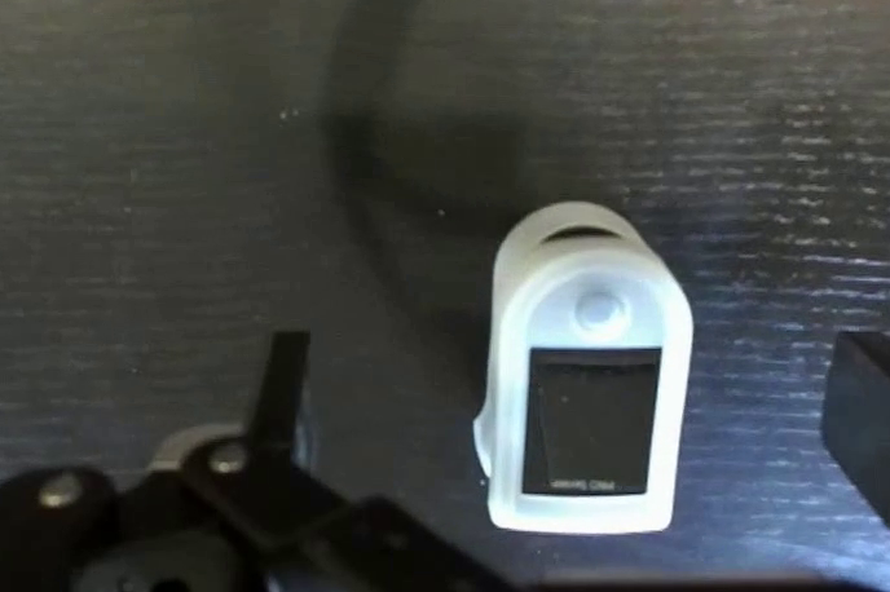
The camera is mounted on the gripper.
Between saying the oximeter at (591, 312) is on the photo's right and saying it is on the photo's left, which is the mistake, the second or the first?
The second.
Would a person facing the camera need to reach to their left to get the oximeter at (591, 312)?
Yes.
